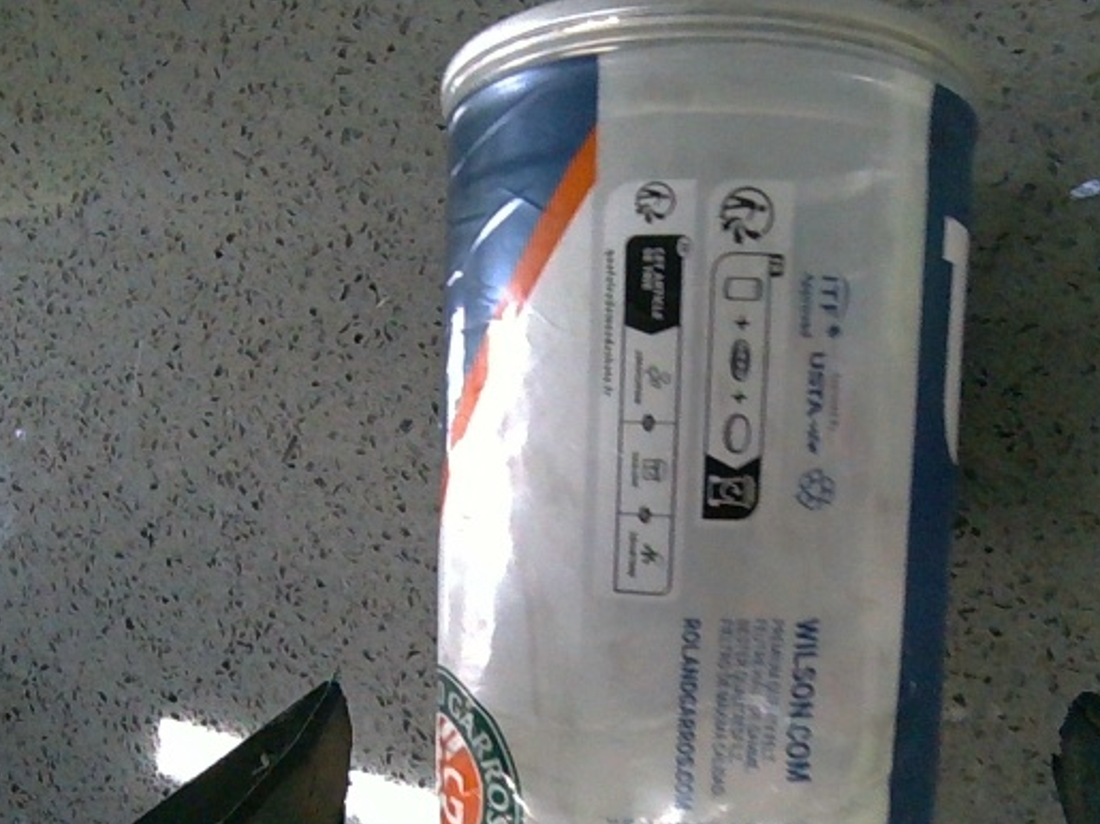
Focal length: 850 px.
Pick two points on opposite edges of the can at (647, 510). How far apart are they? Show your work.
Actual span ≈ 6.3 cm
Edges: (443, 508), (951, 513)
Apparent span = sqrt((951 - 443)^2 + (513 - 508)^2) = 508 px
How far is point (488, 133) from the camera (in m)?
0.096
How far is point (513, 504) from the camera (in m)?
0.098
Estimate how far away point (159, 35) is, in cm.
19.8
